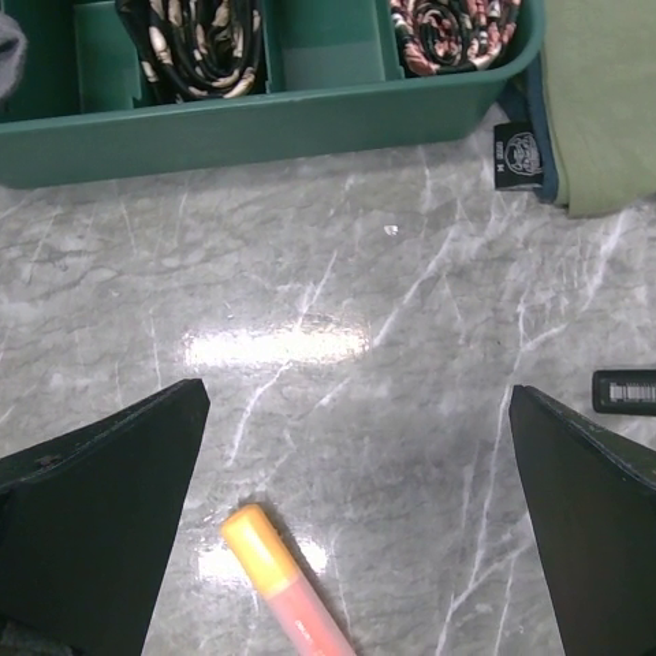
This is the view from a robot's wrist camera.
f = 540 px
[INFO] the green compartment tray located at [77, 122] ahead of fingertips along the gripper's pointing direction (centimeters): 13
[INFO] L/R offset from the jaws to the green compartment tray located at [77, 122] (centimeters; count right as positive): -12
